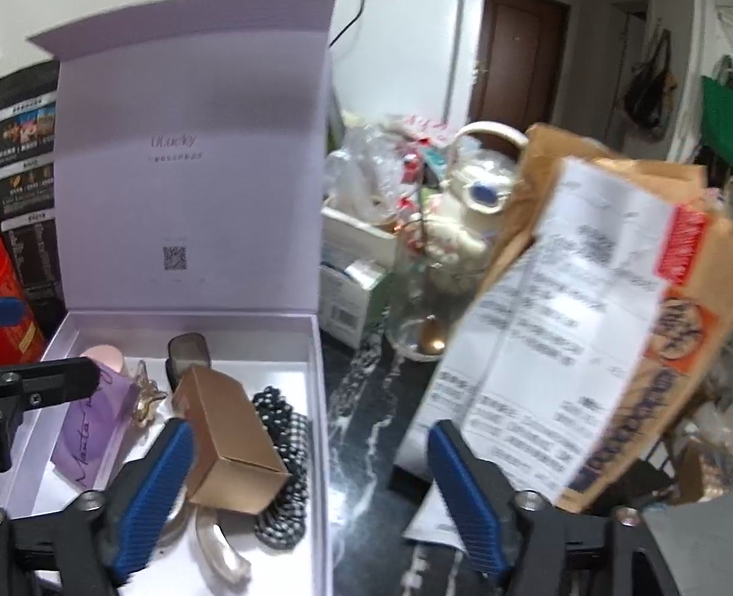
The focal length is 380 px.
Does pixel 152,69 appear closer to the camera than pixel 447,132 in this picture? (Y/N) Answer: Y
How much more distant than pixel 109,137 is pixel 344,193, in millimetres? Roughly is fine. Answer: 149
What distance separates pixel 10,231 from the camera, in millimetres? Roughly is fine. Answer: 216
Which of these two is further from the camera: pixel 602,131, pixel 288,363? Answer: pixel 602,131
